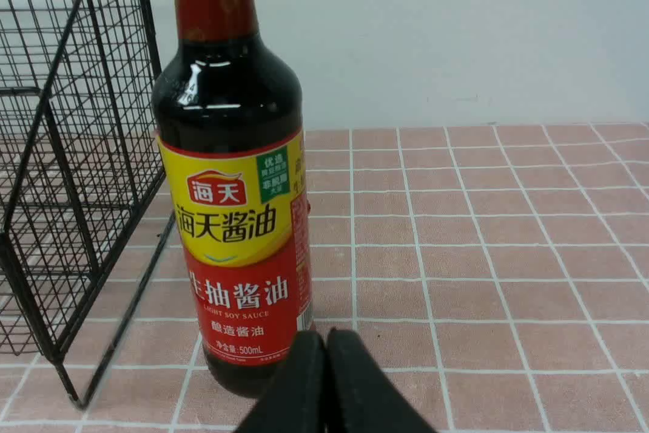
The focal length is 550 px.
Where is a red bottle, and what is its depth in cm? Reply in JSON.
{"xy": [227, 92], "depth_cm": 18.4}
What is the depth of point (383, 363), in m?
0.306
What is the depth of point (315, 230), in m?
0.419
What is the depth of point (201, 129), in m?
0.185
